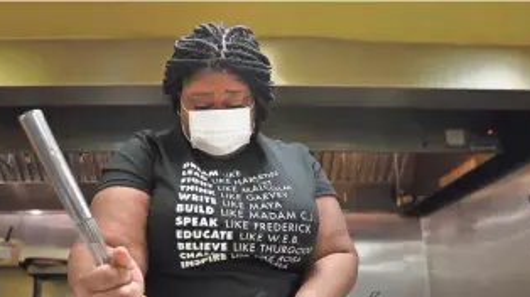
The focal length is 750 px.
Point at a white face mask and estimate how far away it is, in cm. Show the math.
Position in the image: (220, 130)
Endpoints: (189, 132), (252, 127)
Size in the image = √((252 - 189)² + (132 - 127)²) = 63 px
Physical size ≈ 15.2 cm
Depth = focal length · physical size / size in the image = 750 · 15.2 / 63 = 181.0 cm
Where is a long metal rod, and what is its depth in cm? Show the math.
Position in the image: (64, 183)
Endpoints: (27, 112), (105, 262)
Size in the image = √((105 - 27)² + (262 - 112)²) = 169 px
Physical size ≈ 23.5 cm
Depth = focal length · physical size / size in the image = 750 · 23.5 / 169 = 104.3 cm
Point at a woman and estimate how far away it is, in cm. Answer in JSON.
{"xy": [215, 213], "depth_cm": 170.7}
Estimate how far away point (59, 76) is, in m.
3.256
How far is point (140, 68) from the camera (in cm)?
324.3
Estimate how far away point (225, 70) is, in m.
1.795
